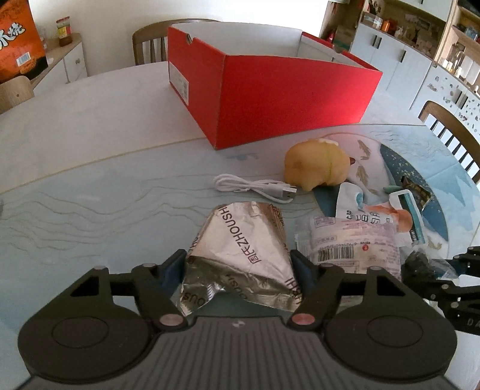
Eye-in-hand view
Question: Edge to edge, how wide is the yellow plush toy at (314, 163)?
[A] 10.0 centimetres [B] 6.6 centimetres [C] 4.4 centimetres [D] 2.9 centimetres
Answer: C

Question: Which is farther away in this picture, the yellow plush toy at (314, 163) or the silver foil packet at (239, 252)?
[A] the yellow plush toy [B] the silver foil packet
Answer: A

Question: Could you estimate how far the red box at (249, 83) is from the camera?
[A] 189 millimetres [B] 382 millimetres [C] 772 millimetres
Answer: A

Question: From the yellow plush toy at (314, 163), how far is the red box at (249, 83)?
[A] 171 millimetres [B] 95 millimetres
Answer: B

